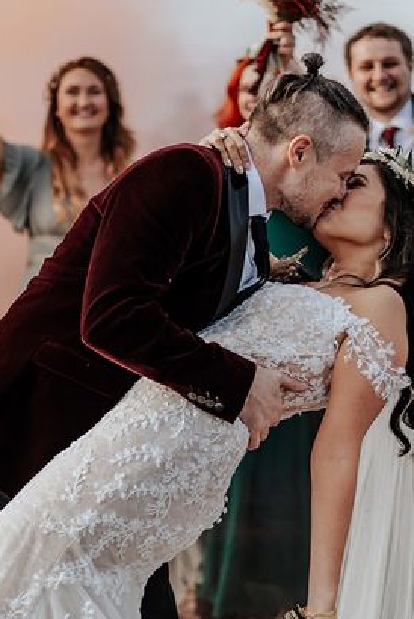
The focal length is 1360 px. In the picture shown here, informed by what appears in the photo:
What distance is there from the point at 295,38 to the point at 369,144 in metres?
0.54

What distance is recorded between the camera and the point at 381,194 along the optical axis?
3084mm

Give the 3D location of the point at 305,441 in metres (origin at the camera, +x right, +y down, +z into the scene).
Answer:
(0.40, 0.53, 5.47)

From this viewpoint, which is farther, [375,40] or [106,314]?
[375,40]

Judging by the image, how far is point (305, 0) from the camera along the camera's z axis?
5044mm

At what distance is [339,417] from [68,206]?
2.84 meters

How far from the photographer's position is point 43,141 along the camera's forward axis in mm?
5417

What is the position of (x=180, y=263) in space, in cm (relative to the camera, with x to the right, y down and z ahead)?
(-5, -8, 250)

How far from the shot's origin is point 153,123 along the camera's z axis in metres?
5.56

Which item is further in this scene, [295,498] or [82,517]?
[295,498]

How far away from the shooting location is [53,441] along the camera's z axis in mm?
2721

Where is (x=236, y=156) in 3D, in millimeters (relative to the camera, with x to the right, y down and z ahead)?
(57, -296, 2625)

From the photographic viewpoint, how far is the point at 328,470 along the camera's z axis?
280 centimetres

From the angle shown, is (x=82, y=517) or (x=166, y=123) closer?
(x=82, y=517)

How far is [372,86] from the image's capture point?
5.30 metres

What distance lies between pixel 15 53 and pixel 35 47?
0.28ft

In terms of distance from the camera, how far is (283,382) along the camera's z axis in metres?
2.64

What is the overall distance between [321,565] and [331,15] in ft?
9.48

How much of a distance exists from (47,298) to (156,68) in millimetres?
3012

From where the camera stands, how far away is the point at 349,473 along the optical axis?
110 inches

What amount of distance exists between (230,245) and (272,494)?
304 centimetres

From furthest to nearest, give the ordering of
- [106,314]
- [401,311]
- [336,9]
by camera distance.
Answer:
1. [336,9]
2. [401,311]
3. [106,314]

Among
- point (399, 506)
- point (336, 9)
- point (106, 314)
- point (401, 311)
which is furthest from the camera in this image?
point (336, 9)
